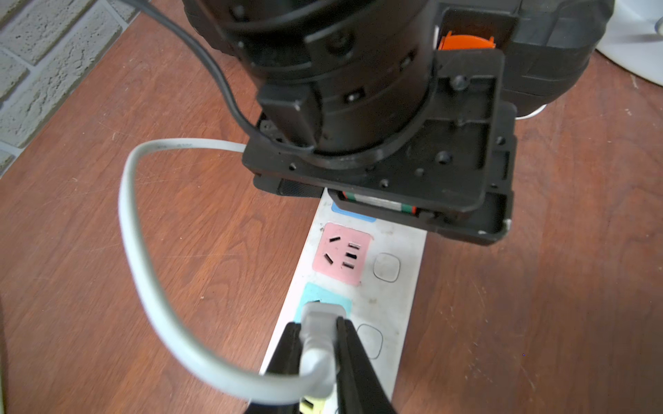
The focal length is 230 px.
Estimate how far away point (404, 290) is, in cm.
16.0
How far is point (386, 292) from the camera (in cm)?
16.1
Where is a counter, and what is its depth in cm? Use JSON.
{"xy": [538, 286], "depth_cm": 15.9}
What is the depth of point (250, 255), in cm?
20.2
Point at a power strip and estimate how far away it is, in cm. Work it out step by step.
Position in the image: (394, 304)
Edges: (291, 281), (411, 308)
Apparent size = √((411 − 291)² + (308 − 281)²) = 123 px
True size ≈ 8.7 cm
Depth = focal length × true size ÷ apparent size = 230 × 8.7 ÷ 123 = 16.3 cm
